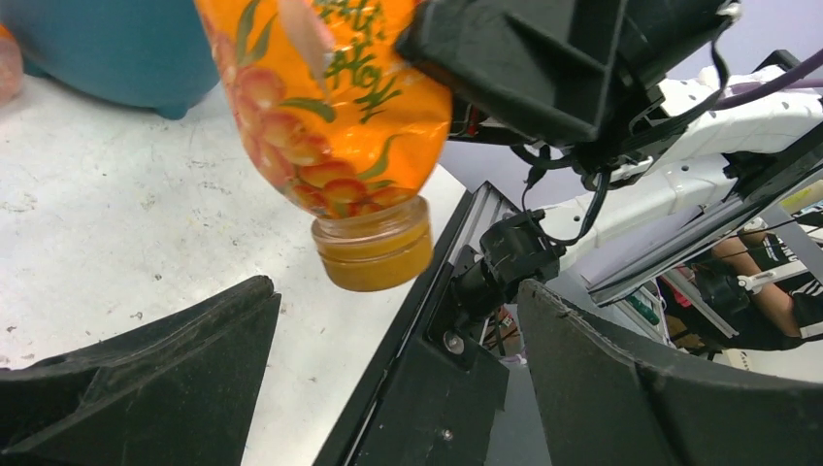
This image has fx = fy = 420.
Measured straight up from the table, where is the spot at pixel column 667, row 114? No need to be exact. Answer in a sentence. It's 13 inches up.
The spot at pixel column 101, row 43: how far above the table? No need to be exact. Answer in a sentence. Its height is 3 inches.
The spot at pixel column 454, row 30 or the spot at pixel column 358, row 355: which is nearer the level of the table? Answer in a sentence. The spot at pixel column 358, row 355 is lower.
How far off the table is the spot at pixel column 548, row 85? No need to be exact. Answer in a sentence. Its height is 12 inches.
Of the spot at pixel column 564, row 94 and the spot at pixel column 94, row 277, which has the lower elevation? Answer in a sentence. The spot at pixel column 94, row 277 is lower.
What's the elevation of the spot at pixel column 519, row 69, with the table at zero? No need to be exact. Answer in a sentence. It's 12 inches up.
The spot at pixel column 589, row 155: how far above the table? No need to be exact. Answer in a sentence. Its height is 11 inches.
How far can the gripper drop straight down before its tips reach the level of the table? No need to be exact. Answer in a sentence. The tips are 9 inches up.
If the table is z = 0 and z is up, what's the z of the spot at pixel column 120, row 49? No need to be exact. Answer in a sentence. Its height is 3 inches.
